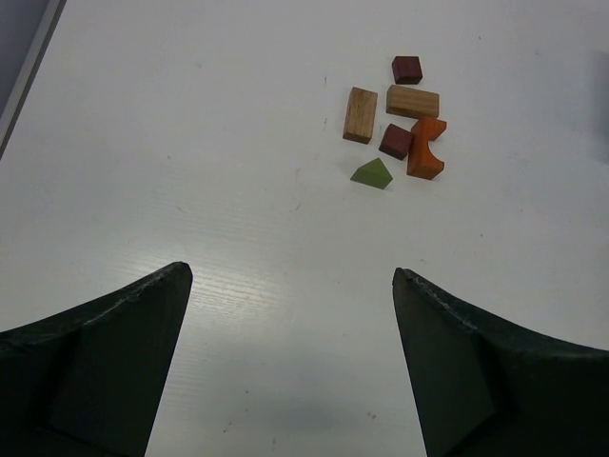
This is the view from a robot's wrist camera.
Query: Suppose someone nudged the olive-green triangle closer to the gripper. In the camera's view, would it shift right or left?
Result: left
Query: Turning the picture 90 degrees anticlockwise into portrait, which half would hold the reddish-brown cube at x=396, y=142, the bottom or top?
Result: top
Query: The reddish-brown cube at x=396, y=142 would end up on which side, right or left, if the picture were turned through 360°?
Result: right
